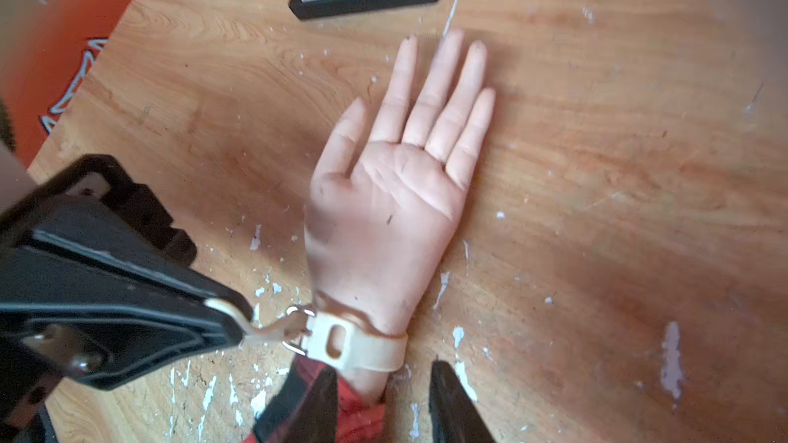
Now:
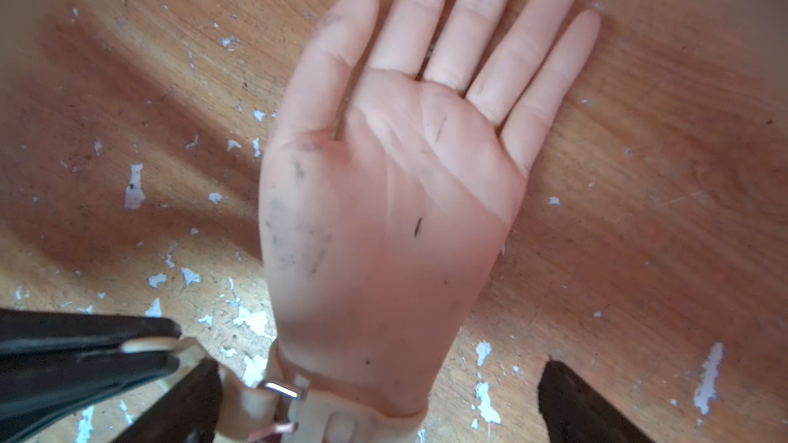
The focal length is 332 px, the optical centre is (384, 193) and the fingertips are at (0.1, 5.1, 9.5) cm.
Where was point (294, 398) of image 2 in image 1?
[311, 316]
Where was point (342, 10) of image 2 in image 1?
[347, 114]
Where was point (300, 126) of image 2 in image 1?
[324, 170]
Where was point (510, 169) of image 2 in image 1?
[449, 184]
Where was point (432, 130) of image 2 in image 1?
[399, 167]
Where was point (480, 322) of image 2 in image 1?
[454, 311]
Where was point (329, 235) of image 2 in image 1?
[336, 223]
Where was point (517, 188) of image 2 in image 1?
[455, 196]
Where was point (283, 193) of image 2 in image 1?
[313, 203]
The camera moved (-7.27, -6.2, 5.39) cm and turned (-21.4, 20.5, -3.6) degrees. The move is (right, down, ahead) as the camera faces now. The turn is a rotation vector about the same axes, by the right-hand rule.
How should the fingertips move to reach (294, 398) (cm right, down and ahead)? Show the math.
In image 1: (311, 316)
Lens distortion: small
With the camera's turn undone = (311, 316) rotated by (21.4, -20.5, 3.6) degrees = (174, 185)
Shift in y = 185 - 398 = -213 px
Pixels from centre = 185 - 193 = -8 px
Depth = (focal length · move down - pixels from centre · move ahead) / shift = (332 · (-6.2) - (-8) · 5.39) / (-213) = (-2058.4 - (-43.12)) / (-213) = -2015.28 / (-213) = 9.5 cm
Right of the camera ≈ -2.6 cm
Down from the camera ≈ 5.5 cm
Offset = (right, down, depth) - fingertips = (-2.6, 5.5, 9.5) - (0.1, 5.1, 9.5) = (-2.7, 0.4, 0.0) cm
Between the fingers? maybe
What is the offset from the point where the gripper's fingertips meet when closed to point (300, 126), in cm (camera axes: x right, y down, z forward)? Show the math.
In image 1: (324, 170)
Lens distortion: small
With the camera's turn undone = (324, 170) rotated by (21.4, -20.5, 3.6) degrees = (176, 10)
Shift in x = 176 - 300 = -124 px
Pixels from centre = 176 - 384 = -208 px
Depth = (focal length · move right - pixels from centre · move ahead) / shift = (332 · (-7.27) - (-208) · 5.39) / (-124) = (-2413.64 - (-1121.12)) / (-124) = -1292.52 / (-124) = 10.4 cm
Right of the camera = (x - centre x) · depth / focal length = (300 - 384) · 10.4 / 332 = -2.6 cm
Down from the camera = (y - centre y) · depth / focal length = (126 - 193) · 10.4 / 332 = -2.1 cm
Offset = (right, down, depth) - fingertips = (-2.6, -2.1, 10.4) - (0.1, 5.1, 9.5) = (-2.7, -7.2, 0.9) cm
Between the fingers? no
